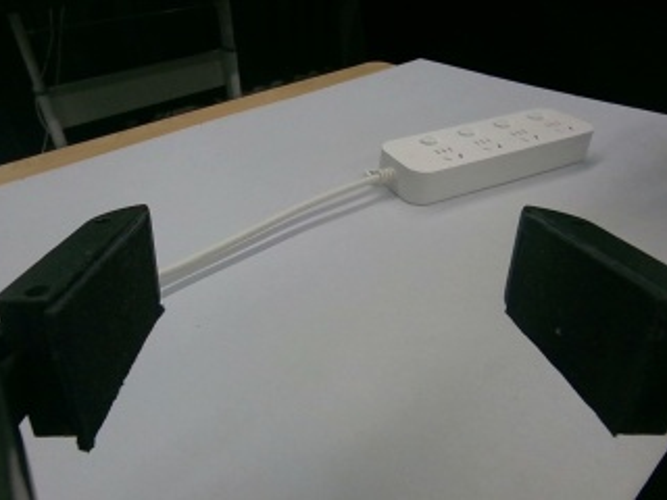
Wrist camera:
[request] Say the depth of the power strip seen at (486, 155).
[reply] 0.397m.
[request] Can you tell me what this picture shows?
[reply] A white power strip with its cord lies on a white-covered table, with two dark gripper fingers in the foreground.
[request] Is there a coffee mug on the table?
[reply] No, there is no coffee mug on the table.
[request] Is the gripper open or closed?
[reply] It is open.
